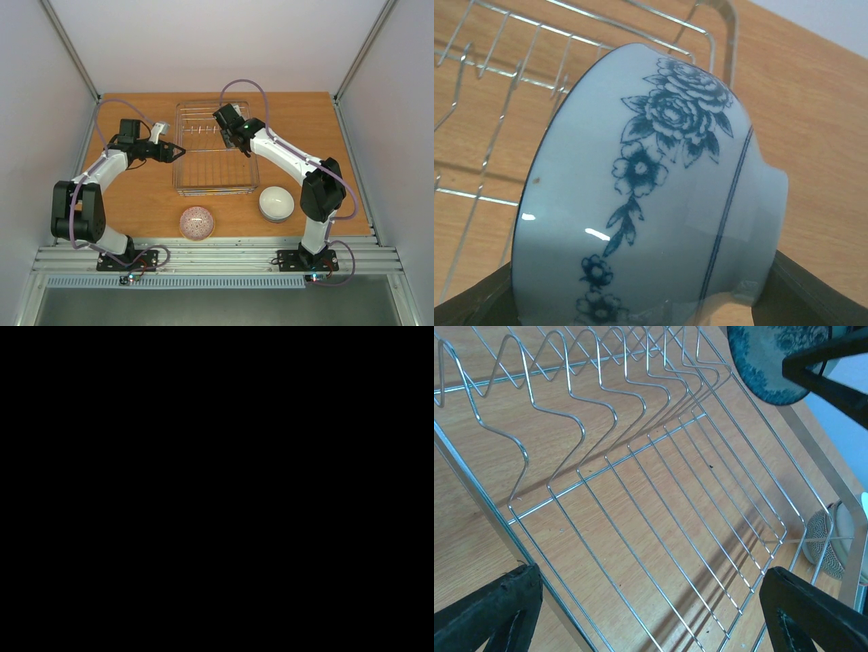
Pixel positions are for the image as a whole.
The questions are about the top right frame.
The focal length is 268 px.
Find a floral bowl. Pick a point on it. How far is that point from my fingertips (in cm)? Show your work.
Where the fingertips would meet: at (650, 255), depth ~ 9.5 cm
Floral bowl: at (651, 197), depth ~ 6.2 cm
Forward = object depth - fingertip depth = 6.2 - 9.5 = -3.3 cm
Right of the fingertips ~ 0.0 cm
Down from the fingertips ~ -2.5 cm
Total distance = sqrt(forward**2 + right**2 + down**2) = sqrt((-3.3)**2 + 0.0**2 + (-2.5)**2) = 4.1 cm
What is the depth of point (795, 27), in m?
0.407
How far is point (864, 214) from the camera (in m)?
0.363
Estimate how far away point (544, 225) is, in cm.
6.2
